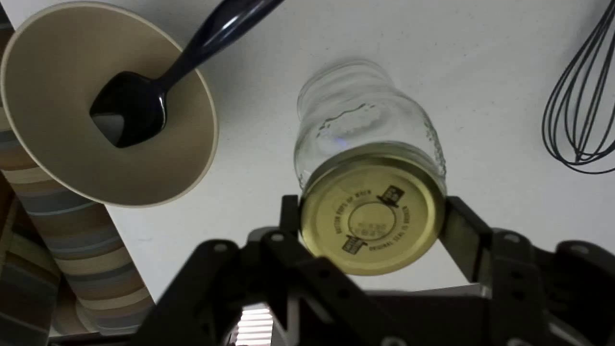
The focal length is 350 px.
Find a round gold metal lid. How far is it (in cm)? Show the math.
Pixel: (372, 204)
Edges: (372, 144), (372, 275)
Size in the image = 275 - 144 = 131 px
Actual size ~ 6.1 cm
Distance from the camera = focal length * actual size / size in the image = 350 * 6.1 / 131 = 16.3 cm
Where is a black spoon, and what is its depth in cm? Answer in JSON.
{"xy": [129, 107], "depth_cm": 27.5}
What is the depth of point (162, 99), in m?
0.26
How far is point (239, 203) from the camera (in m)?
0.36
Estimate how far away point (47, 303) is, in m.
0.46
